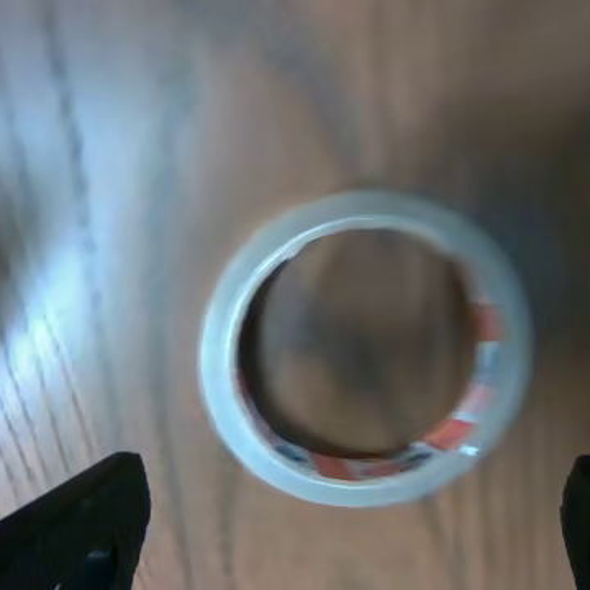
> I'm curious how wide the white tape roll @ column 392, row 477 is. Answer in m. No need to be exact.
It measures about 0.10 meters.
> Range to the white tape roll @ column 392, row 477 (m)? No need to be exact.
Depth: 0.16 meters.
